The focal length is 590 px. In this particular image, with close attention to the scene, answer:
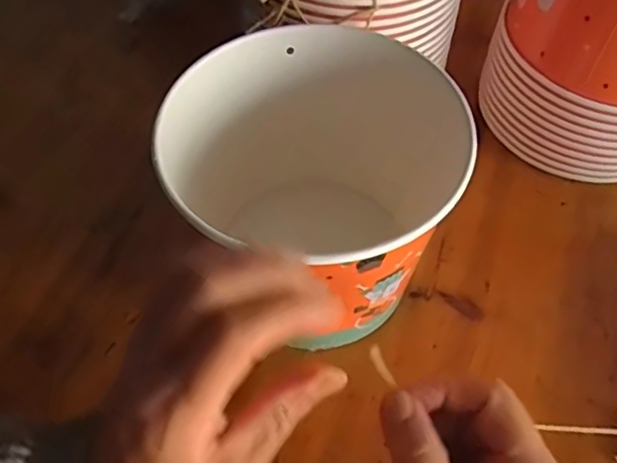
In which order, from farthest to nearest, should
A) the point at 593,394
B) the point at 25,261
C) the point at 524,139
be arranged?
1. the point at 524,139
2. the point at 25,261
3. the point at 593,394

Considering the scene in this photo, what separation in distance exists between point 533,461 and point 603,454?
15.4 centimetres

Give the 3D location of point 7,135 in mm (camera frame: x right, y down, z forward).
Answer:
(-246, -78, 482)

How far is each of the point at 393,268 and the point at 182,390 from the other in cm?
13.9

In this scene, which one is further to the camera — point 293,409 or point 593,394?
point 593,394

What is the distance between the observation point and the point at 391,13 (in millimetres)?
381

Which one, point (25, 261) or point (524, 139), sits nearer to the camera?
point (25, 261)

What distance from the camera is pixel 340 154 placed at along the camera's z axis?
414 mm

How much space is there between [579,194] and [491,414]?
0.901 feet

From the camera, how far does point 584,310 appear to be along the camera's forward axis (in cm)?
39.7

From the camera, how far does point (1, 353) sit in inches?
15.03

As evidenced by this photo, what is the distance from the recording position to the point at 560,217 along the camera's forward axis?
0.438 m

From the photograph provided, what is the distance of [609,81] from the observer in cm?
38.8

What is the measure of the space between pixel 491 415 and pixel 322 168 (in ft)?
0.749

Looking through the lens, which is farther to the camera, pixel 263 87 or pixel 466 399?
pixel 263 87

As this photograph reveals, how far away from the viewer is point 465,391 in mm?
239

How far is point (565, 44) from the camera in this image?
15.36 inches

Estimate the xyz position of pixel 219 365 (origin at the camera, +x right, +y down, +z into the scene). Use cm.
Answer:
(-3.0, 4.5, 19.7)

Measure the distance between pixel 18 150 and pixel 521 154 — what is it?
40.1 cm

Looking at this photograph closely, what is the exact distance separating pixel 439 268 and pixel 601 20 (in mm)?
186

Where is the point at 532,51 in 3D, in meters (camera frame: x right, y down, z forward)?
(0.156, -0.125, 0.412)

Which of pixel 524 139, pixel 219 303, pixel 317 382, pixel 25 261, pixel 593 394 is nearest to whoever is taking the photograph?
pixel 219 303

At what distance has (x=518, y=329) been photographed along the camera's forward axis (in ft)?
1.270
